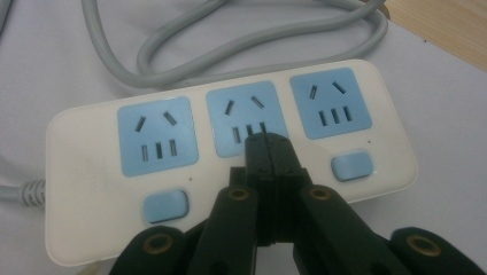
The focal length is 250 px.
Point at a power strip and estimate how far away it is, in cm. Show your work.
Position in the image: (144, 151)
Endpoints: (47, 193), (396, 115)
Span in the image = √((396 - 47)² + (193 - 115)²) = 358 px
Real span ≈ 16.3 cm
Depth = focal length · real span / span in the image = 250 · 16.3 / 358 = 11.4 cm
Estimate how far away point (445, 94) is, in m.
0.162
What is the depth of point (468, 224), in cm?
13.8
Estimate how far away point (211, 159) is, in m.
0.112
